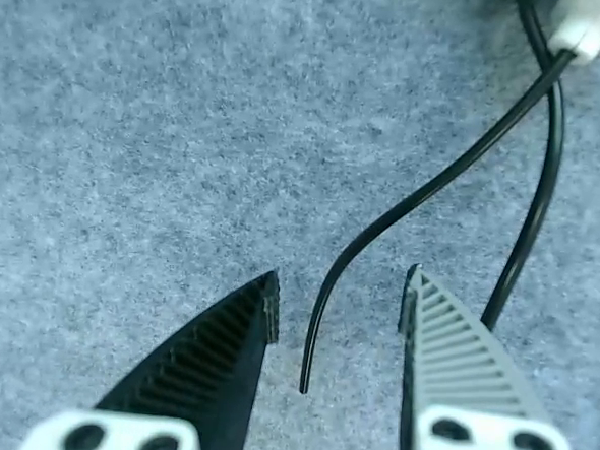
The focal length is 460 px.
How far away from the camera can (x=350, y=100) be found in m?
0.135

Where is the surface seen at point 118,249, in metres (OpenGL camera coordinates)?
(-0.065, -0.009, -0.166)

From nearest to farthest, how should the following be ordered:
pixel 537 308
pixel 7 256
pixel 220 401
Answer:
pixel 220 401, pixel 537 308, pixel 7 256

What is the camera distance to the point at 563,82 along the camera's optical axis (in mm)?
124

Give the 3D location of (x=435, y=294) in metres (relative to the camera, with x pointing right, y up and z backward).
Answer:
(0.033, -0.017, -0.113)

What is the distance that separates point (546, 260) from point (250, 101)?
0.104 metres

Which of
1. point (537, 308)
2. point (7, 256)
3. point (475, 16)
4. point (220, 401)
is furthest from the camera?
point (7, 256)

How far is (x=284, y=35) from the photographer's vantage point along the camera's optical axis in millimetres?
131

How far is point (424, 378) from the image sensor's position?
0.288ft

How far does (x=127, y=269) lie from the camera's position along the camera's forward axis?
168 mm

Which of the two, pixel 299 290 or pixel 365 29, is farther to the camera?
pixel 299 290

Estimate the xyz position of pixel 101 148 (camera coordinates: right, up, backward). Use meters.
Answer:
(-0.066, 0.025, -0.153)

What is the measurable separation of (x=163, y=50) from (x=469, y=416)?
12.5 cm

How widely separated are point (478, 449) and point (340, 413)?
0.378 feet

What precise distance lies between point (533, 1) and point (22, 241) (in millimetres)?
182

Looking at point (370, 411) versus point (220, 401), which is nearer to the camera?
point (220, 401)

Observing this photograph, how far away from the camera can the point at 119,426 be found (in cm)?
7.4

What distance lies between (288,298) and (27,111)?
0.107 metres

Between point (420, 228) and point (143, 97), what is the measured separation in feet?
0.316

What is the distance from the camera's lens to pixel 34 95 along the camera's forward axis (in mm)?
150

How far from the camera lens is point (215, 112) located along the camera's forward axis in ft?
0.467

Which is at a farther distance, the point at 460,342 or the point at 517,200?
the point at 517,200

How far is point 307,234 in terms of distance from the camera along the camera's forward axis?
0.152 meters
